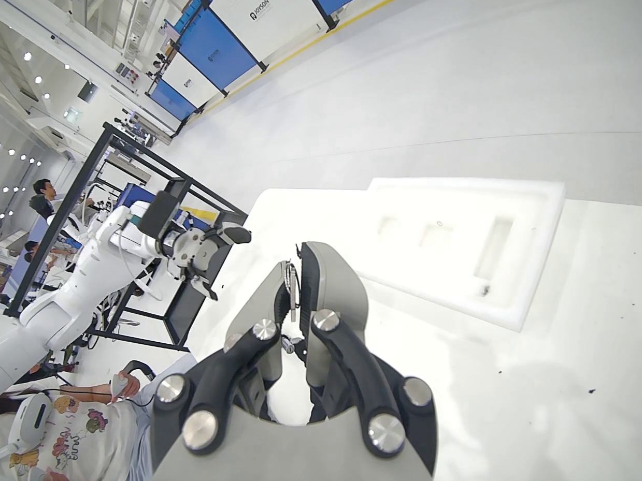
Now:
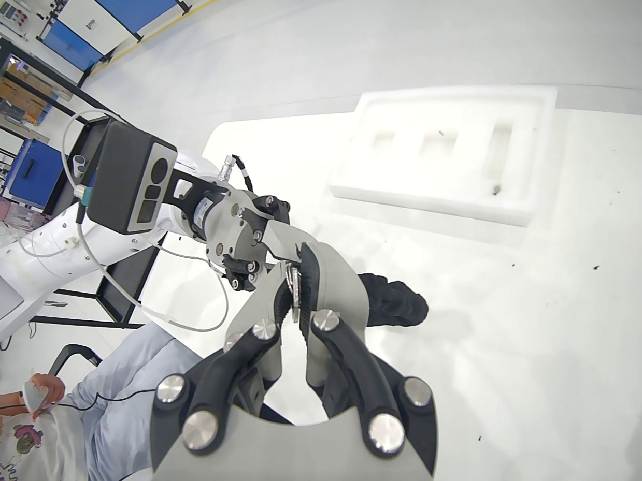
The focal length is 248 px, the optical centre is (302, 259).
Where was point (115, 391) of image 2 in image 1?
hidden
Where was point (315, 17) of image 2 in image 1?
[372, 72]
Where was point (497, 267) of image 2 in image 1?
[483, 371]
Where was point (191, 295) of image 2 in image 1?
[223, 339]
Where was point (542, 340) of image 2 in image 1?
[518, 461]
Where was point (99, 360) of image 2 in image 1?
[154, 375]
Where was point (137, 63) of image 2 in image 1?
[223, 115]
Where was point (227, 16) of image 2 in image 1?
[297, 74]
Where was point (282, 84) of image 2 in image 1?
[337, 136]
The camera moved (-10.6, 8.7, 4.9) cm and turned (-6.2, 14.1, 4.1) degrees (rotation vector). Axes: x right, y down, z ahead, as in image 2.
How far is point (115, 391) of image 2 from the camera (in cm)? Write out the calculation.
In image 1: hidden, so can't triangulate
Estimated depth ≈ 69.7 cm
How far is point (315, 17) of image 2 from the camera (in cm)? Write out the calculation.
In image 1: (372, 72)
Lens distortion: too large to triangulate
Estimated depth ≈ 161.1 cm
